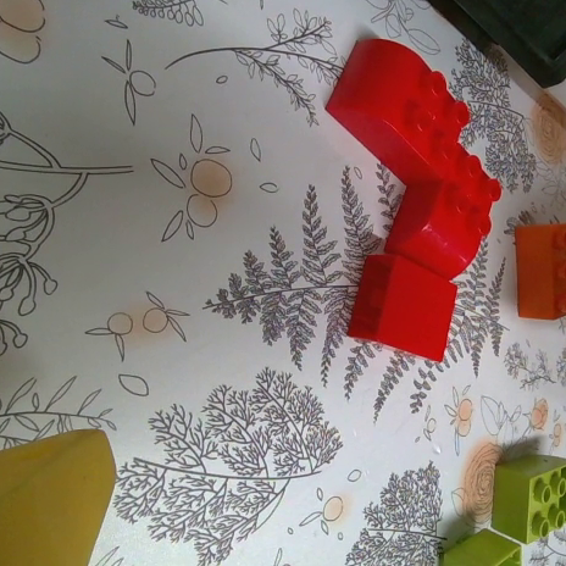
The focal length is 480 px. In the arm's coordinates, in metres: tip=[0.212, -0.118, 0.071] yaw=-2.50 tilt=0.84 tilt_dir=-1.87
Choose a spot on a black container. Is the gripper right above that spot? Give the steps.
Black container: pixel (549, 23)
Going straight down, the gripper lands at: (210, 394)
Error right in the picture ≈ 0.124 m
Error up in the picture ≈ 0.133 m
Picture right, in the arm's axes = (cos(yaw), sin(yaw)) = (cos(-2.50), sin(-2.50)) = (-0.801, -0.598)
Picture up, in the arm's axes = (-sin(yaw), cos(yaw)) = (0.598, -0.801)
Move = error right · picture right + error up · picture up = 0.124 · (-0.801, -0.598) + 0.133 · (0.598, -0.801) = (-0.020, -0.181) m
Target = tip + move = (0.212, -0.118) + (-0.020, -0.181) = (0.192, -0.299) m
Length of the move = √((-0.020)² + (-0.181)²) = 0.182 m
Lined up (within 0.02 m)? 0.182 ≥ 0.02, so no
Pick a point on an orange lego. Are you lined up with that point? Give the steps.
Orange lego: pixel (549, 266)
Going straight down, the gripper lands at: (210, 394)
Error right in the picture ≈ 0.171 m
Error up in the picture ≈ 0.037 m
Picture right, in the arm's axes = (cos(yaw), sin(yaw)) = (cos(-2.50), sin(-2.50)) = (-0.801, -0.598)
Picture up, in the arm's axes = (-sin(yaw), cos(yaw)) = (0.598, -0.801)
Move = error right · picture right + error up · picture up = 0.171 · (-0.801, -0.598) + 0.037 · (0.598, -0.801) = (-0.115, -0.132) m
Target = tip + move = (0.212, -0.118) + (-0.115, -0.132) = (0.097, -0.250) m
Length of the move = √((-0.115)² + (-0.132)²) = 0.175 m
Lined up (within 0.02 m)? 0.175 ≥ 0.02, so no
